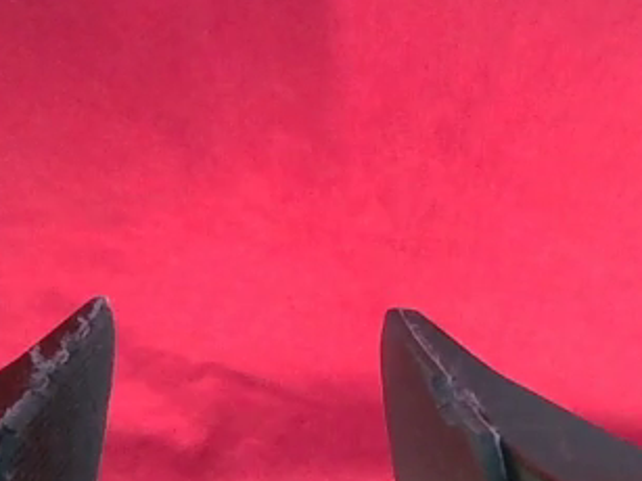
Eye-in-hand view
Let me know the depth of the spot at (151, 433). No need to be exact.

Approximately 24 cm.

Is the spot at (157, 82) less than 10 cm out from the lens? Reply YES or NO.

NO

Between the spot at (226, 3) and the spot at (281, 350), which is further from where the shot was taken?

My answer is the spot at (281, 350).

